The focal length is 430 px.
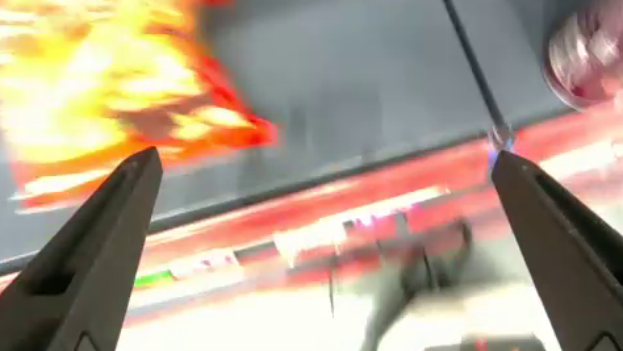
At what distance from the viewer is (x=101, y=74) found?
0.257m

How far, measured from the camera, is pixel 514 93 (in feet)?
1.032

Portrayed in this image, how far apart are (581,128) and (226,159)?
0.820 feet

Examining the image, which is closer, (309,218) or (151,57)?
(151,57)

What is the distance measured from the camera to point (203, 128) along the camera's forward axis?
0.945ft

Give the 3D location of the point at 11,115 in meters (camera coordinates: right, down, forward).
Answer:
(-0.201, -0.040, 0.281)

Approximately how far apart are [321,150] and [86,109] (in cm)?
15.7

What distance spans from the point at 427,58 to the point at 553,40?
83mm

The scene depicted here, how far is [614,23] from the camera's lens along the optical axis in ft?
0.800

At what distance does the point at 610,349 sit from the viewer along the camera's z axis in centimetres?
7.8

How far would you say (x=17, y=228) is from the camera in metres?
0.309

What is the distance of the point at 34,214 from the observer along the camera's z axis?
0.311 m

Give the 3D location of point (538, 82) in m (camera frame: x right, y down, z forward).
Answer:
(0.162, -0.067, 0.316)

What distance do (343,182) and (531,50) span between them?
6.64 inches

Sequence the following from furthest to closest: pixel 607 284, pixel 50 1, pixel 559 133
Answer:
1. pixel 559 133
2. pixel 50 1
3. pixel 607 284

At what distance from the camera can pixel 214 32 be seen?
13.38 inches

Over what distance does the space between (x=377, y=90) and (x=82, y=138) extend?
8.17 inches

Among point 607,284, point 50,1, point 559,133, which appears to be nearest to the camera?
point 607,284

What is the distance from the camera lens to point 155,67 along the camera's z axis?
0.845 feet

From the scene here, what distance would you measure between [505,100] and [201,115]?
0.213m

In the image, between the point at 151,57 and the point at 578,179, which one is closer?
the point at 151,57

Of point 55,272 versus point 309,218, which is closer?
point 55,272

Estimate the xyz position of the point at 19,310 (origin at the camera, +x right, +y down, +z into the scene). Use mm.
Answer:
(-49, 23, 69)
